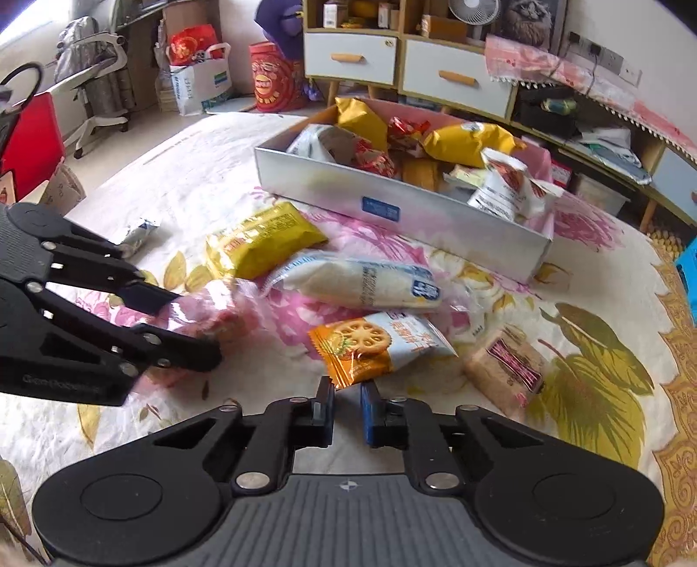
If you stretched a string from the orange-and-white glossy cracker packet near (375,344) straight to point (391,221), how long would it be?
12.9 cm
Estimate depth: the orange-and-white glossy cracker packet near (375,344).
14.5 cm
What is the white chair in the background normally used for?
Sitting
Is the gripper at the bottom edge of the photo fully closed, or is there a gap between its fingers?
Slightly open, with a gap
From the camera's point of view, is point (454,317) more than 30 cm away?
nope
Point (454,317) from point (473,296), distance?
2.5 cm
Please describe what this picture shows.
Two black robotic grippers are positioned over a table with a floral cloth, on which several wrapped packets lie in front of an open box holding more packets, with furniture visible in the background.
